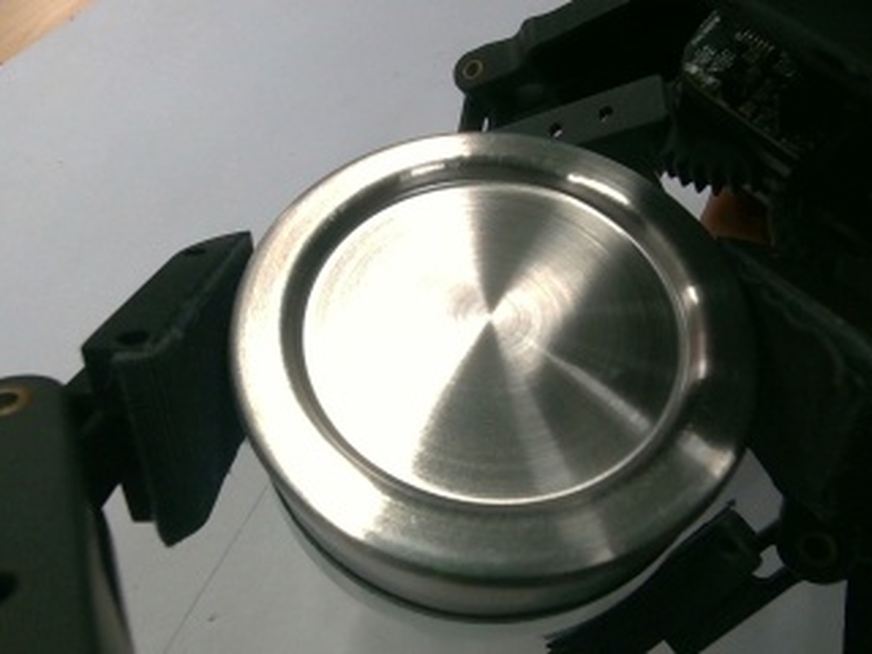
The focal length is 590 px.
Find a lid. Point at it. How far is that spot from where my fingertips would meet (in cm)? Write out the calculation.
Where the fingertips would meet: pixel (470, 301), depth: about 10.8 cm
Lid: pixel (494, 352), depth: about 7.8 cm
Ahead = object depth - fingertip depth = 7.8 - 10.8 = -3.0 cm
Right of the fingertips: about 0.2 cm
Down from the fingertips: about 0.8 cm
Straight-line distance = sqrt(ahead^2 + right^2 + down^2) = sqrt((-3.0)^2 + 0.2^2 + 0.8^2) = 3.1 cm
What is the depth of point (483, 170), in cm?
9.1
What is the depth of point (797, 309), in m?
0.08
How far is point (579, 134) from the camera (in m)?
0.12
